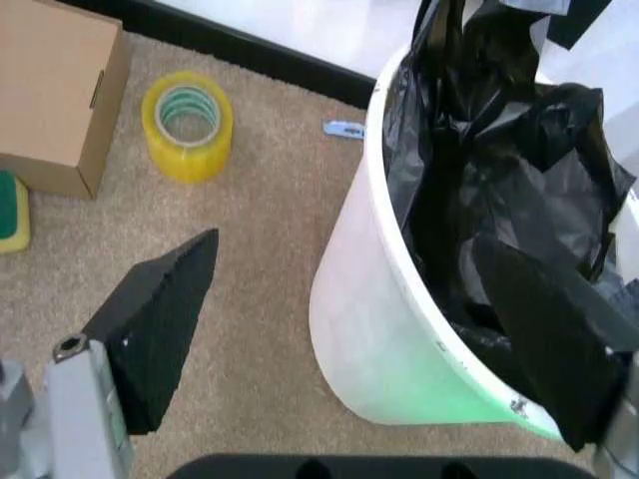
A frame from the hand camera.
lens-to-point (220,203) distance (cm)	46.9
range to point (86,231) (cm)	40.4
camera-to-point (440,434) distance (cm)	44.3
point (147,249) depth (cm)	41.7
camera-to-point (172,429) distance (cm)	35.8
camera proximity point (275,258) vs point (188,383)	point (188,383)
